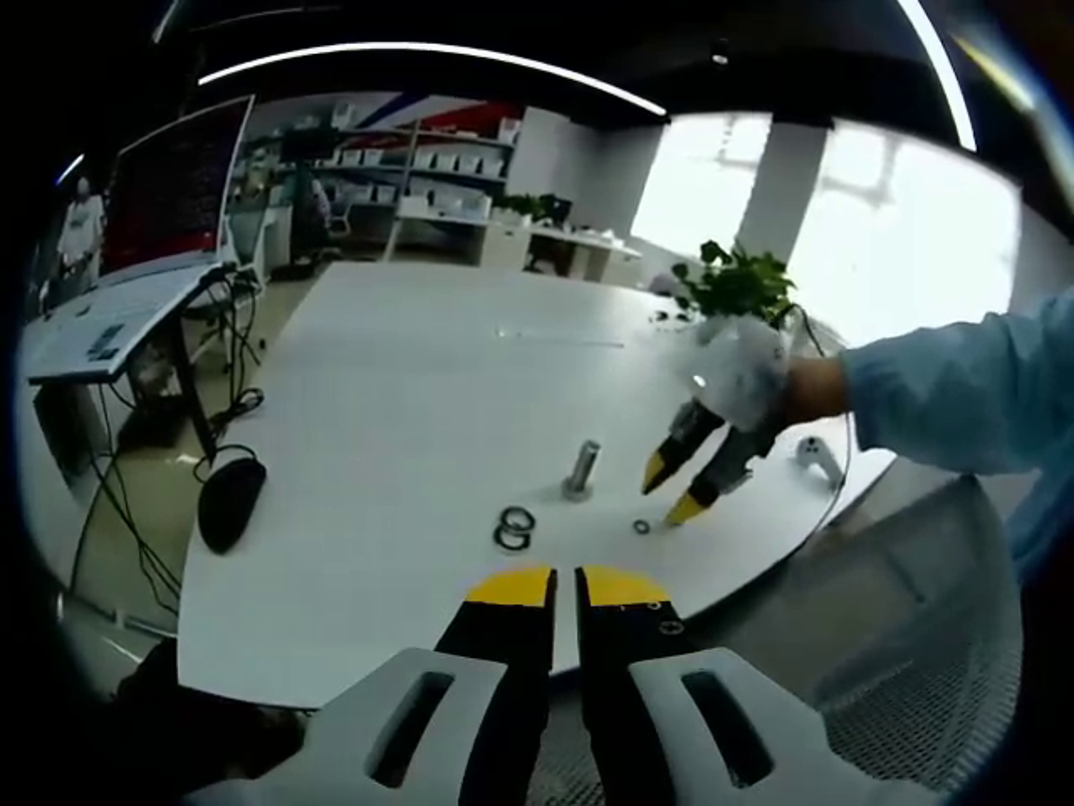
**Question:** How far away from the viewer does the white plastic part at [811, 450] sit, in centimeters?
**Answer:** 56.6 cm

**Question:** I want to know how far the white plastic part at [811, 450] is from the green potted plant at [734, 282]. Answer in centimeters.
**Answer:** 64.2 cm

